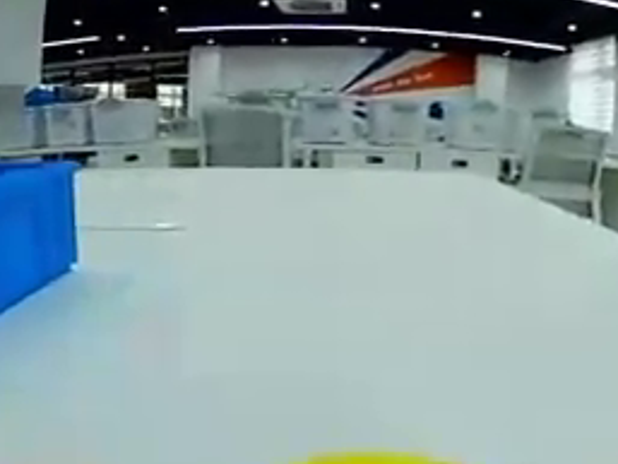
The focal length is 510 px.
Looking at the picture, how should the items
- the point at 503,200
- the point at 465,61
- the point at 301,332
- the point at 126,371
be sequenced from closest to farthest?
1. the point at 126,371
2. the point at 301,332
3. the point at 503,200
4. the point at 465,61

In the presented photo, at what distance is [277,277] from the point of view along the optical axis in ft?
1.077

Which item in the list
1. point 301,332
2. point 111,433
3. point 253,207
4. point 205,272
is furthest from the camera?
point 253,207

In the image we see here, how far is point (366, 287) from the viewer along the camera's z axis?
30.8 centimetres

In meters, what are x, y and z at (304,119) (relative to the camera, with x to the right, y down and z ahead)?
(-0.025, -0.537, 2.375)

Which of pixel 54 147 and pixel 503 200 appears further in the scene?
pixel 54 147

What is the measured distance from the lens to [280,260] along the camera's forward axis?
0.364m

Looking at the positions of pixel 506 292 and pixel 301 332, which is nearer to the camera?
pixel 301 332

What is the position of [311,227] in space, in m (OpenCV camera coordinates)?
(0.002, -0.005, 0.484)

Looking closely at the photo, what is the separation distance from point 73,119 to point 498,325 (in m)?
2.717

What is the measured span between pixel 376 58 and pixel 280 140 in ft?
13.070

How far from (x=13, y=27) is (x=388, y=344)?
11.881 feet

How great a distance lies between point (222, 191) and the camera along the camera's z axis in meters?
0.728

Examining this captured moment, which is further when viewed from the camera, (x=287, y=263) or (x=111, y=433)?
(x=287, y=263)

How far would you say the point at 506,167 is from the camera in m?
2.406

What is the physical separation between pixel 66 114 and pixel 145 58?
3.624 m

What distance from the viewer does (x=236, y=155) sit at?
2409 millimetres

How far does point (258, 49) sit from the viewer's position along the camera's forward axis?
5.834 m

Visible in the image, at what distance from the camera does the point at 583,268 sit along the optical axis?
0.349 m

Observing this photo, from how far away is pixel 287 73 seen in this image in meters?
5.915

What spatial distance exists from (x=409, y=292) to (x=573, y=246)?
0.713 ft

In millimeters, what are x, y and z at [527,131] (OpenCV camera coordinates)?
(1102, -520, 2372)

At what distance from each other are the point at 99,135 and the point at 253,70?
3.688 m
